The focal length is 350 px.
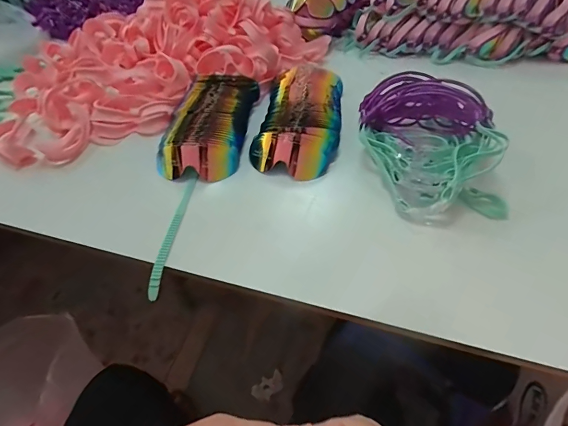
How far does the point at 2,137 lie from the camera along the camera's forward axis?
61.7cm

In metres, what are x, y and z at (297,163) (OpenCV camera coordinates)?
(0.021, -0.080, 0.555)

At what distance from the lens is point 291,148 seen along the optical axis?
56.2cm

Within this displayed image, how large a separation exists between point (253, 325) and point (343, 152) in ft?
2.491

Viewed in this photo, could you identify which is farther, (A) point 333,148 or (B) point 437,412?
(B) point 437,412

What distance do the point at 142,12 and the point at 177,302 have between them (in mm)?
865

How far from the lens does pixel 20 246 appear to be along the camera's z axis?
1.316 meters

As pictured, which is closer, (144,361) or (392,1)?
(392,1)

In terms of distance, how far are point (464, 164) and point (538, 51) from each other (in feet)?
1.722

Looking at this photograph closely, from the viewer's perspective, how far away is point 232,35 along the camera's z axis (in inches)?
28.10

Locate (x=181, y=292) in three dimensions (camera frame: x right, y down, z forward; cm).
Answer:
(-34.4, 26.5, 117.6)

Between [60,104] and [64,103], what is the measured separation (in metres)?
0.017

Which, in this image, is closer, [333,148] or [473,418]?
[333,148]

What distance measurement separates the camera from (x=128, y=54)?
82.0 centimetres

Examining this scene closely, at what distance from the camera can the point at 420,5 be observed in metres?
0.768

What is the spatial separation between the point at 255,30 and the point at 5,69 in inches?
23.26

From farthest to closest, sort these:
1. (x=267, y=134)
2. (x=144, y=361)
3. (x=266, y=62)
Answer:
1. (x=144, y=361)
2. (x=266, y=62)
3. (x=267, y=134)

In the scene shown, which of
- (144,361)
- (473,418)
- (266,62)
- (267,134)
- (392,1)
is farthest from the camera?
(144,361)

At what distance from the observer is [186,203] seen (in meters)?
0.503

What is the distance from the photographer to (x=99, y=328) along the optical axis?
46.02 inches

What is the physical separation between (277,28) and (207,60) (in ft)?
0.750

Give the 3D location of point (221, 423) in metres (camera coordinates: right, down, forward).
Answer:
(-0.045, 0.151, 0.258)

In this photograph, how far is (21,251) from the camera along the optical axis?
1.327 meters
